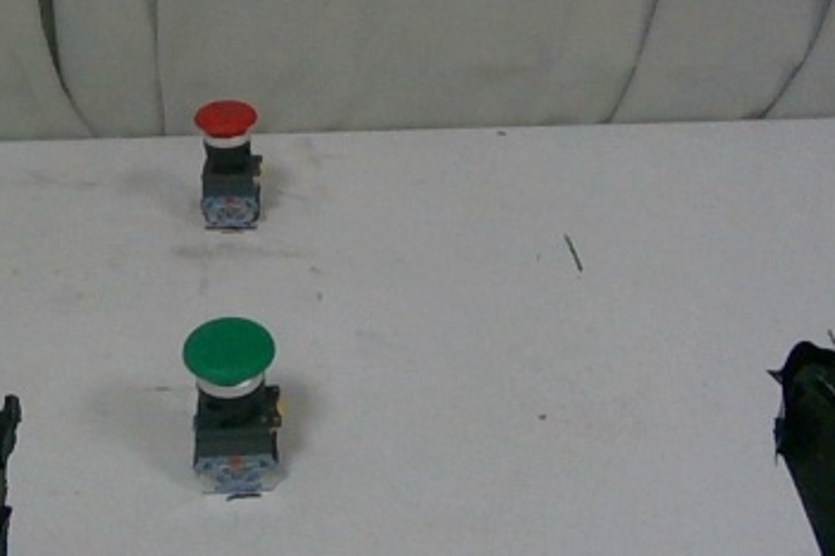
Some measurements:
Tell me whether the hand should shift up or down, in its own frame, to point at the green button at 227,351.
You'd move down.
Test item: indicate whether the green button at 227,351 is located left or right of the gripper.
Left, that's it.
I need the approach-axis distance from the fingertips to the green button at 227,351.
Something like 23.3 cm.
